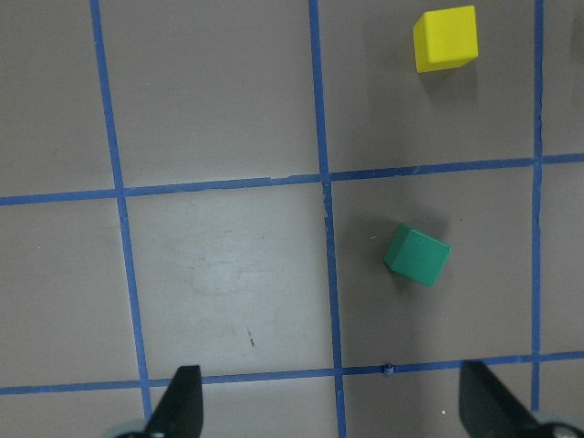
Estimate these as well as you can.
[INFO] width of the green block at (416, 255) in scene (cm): 5.9
